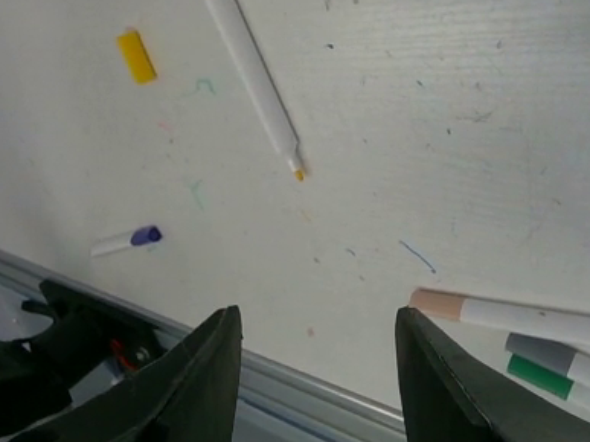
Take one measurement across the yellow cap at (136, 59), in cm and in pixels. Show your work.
True span: about 3.1 cm
Endpoints: (125, 32), (146, 81)
Span in the image = sqrt((146 - 125)^2 + (81 - 32)^2) = 53 px
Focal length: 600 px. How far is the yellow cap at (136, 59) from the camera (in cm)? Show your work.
Depth = focal length * true span / span in the image = 600 * 3.1 / 53 = 35.1 cm
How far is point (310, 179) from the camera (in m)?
0.33
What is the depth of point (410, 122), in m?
0.27
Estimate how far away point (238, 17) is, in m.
0.30
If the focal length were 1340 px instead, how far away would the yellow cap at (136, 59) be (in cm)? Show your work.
Depth = focal length * true span / span in the image = 1340 * 3.1 / 53 = 78.4 cm
